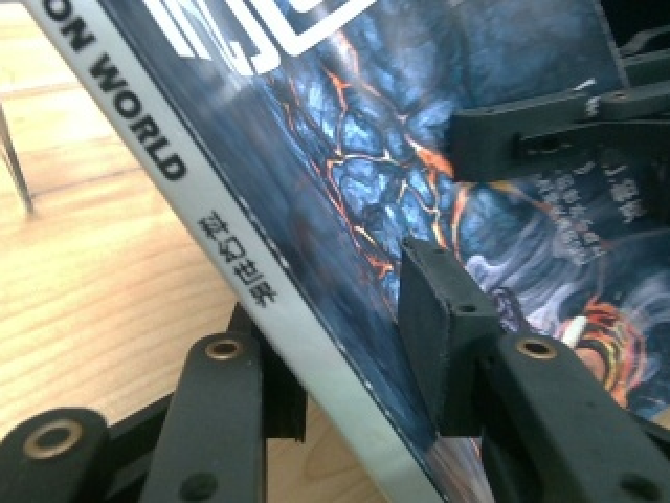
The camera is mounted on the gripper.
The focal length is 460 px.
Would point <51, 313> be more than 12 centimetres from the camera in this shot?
yes

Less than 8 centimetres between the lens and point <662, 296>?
no

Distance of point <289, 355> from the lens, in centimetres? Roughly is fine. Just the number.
7

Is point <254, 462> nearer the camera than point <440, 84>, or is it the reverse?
point <254, 462>

